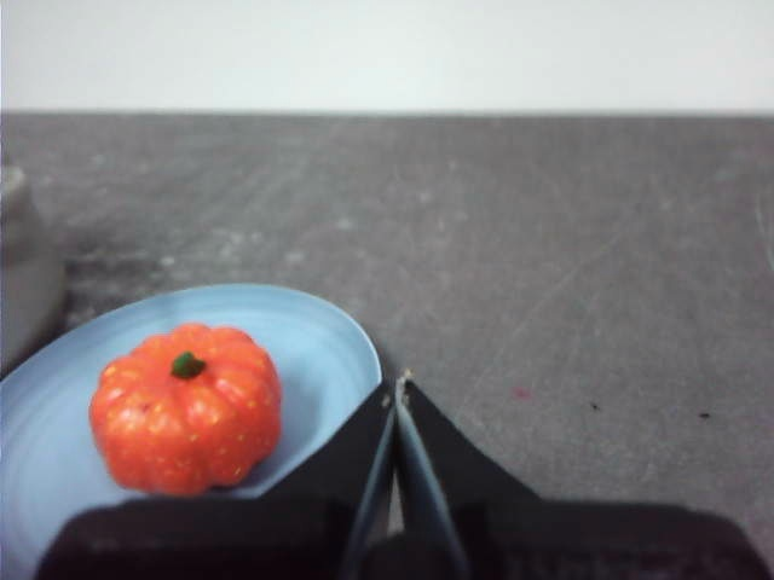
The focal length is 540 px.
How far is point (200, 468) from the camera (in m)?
0.223
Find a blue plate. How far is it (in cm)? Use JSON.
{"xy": [55, 477], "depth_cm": 26.0}
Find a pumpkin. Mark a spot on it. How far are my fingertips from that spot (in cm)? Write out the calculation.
Where the fingertips would meet: at (396, 393), depth ≈ 13.4 cm
Pumpkin: at (184, 410), depth ≈ 22.0 cm
Forward = object depth - fingertip depth = 22.0 - 13.4 = 8.6 cm
Right of the fingertips ≈ -8.5 cm
Down from the fingertips ≈ 2.3 cm
Distance = √(forward² + right² + down²) = √(8.6² + (-8.5)² + 2.3²) = 12.3 cm
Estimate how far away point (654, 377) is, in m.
0.298
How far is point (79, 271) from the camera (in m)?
0.427
